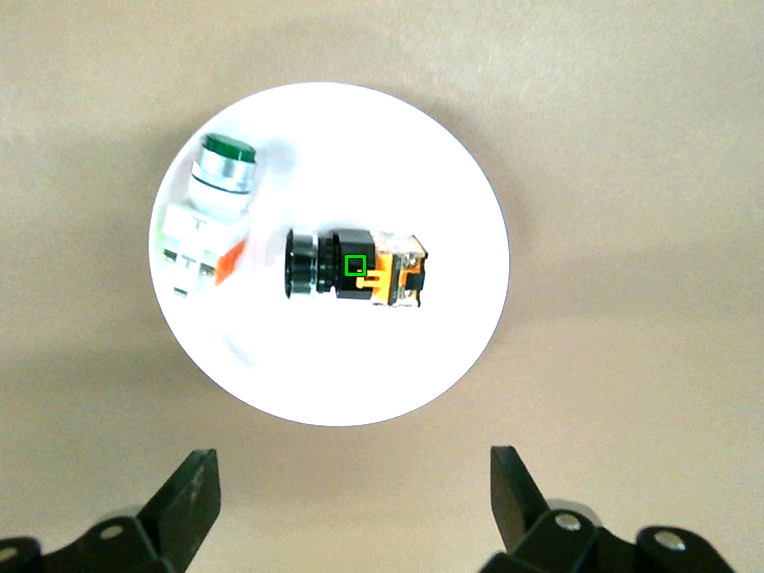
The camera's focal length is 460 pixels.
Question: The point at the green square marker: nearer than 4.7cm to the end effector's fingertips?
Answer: nope

